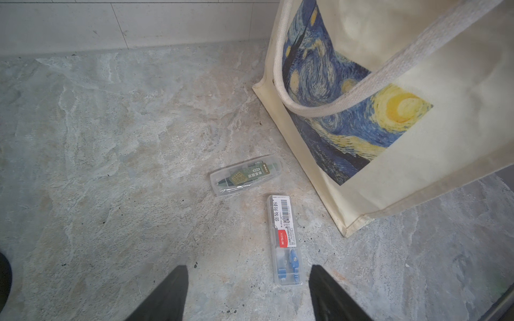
1. How far apart are the jaw tips and the canvas bag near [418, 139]? Round it. Write numbers in words.
nineteen centimetres
